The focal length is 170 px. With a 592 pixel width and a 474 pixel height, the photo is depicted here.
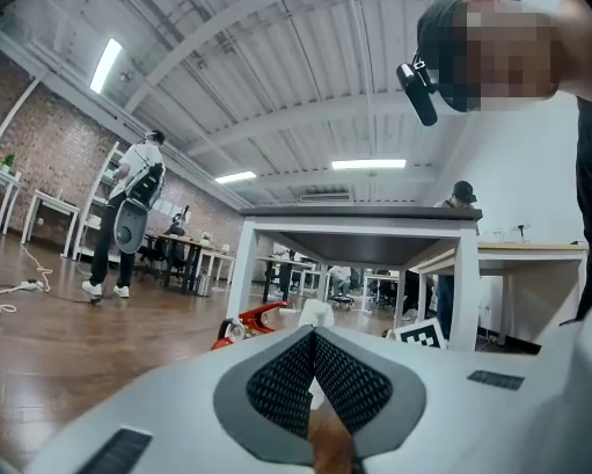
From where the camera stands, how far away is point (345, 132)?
2.730 m

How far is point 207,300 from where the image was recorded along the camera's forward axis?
2.229 m

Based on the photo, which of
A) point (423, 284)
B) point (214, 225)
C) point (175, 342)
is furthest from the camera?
point (214, 225)

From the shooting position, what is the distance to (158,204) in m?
3.444

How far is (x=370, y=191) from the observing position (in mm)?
4464

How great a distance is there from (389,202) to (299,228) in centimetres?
510.7

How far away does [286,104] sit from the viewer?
2.369 m

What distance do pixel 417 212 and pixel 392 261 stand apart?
899 millimetres

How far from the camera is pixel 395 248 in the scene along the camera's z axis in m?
0.799

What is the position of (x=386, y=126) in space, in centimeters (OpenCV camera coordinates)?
(145.4, -183.1, 236.2)

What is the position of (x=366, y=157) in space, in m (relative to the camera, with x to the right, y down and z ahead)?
(1.415, -1.642, 3.188)

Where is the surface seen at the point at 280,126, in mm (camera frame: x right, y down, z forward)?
(-266, -1744, 2511)

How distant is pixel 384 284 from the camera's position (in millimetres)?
4113

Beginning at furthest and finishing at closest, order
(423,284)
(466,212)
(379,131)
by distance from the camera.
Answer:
(379,131) > (423,284) > (466,212)

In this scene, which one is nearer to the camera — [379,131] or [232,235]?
[379,131]

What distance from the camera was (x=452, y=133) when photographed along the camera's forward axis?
6.459 ft

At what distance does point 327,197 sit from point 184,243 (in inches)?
145.01

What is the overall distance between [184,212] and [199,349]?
235.2 centimetres

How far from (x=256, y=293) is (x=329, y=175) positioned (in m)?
3.128

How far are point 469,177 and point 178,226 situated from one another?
15.929 ft

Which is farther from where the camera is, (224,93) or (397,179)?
(397,179)

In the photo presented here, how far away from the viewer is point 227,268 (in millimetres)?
5478

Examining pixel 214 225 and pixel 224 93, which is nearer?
pixel 224 93
